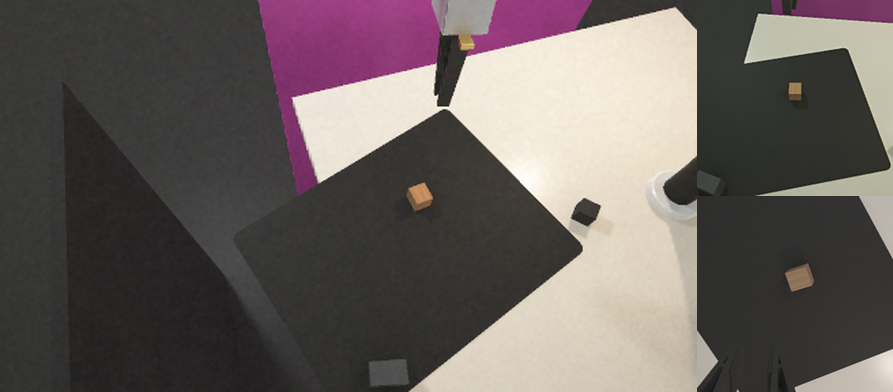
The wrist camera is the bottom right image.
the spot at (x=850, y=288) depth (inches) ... 15.1
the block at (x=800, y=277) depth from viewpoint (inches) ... 14.3
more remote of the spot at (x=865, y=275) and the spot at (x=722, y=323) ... spot at (x=722, y=323)
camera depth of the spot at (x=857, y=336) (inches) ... 15.9
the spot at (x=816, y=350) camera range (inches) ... 16.7
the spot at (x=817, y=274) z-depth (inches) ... 15.2
